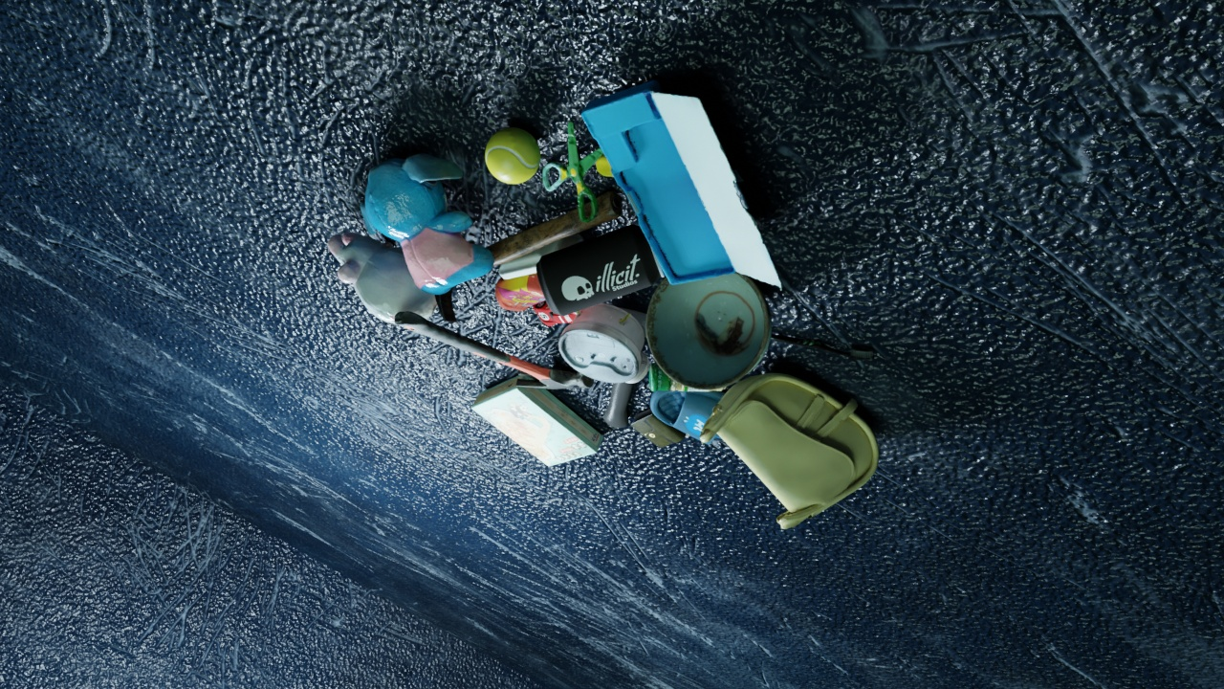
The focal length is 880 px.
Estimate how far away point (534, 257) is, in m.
1.166
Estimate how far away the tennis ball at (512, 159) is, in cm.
103.6
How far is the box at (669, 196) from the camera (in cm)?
95.9
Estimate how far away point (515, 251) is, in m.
1.141
